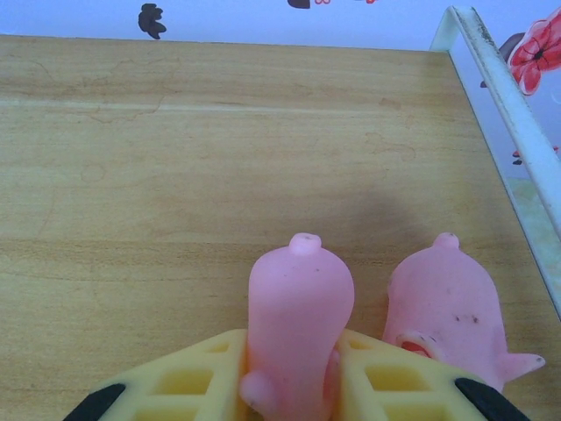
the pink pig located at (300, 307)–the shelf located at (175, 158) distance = 9.4 centimeters
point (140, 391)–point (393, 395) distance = 4.6 centimeters
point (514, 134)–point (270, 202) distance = 9.2 centimeters
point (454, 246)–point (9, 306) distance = 13.8 centimeters
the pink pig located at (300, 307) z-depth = 7.4 centimeters
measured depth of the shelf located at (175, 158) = 14.2 centimeters
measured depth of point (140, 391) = 6.2 centimeters
